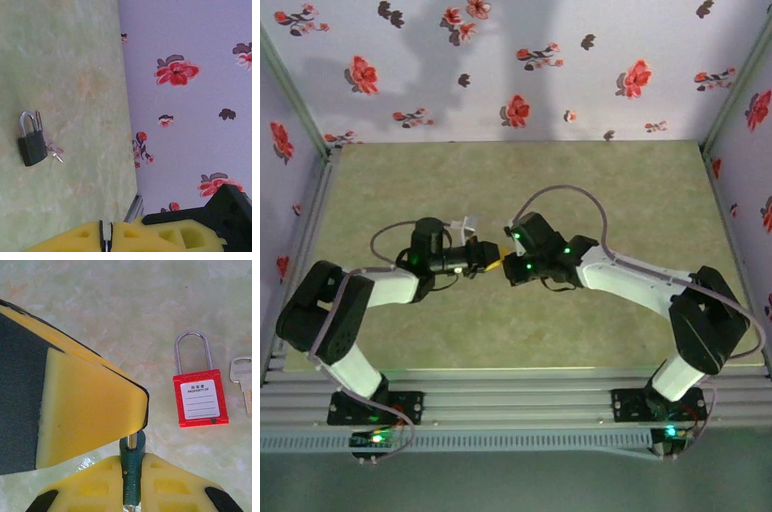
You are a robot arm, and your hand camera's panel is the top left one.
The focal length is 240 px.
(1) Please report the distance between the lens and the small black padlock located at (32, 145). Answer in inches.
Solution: Roughly 9.0 in.
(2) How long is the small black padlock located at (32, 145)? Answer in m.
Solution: It's about 0.051 m long.
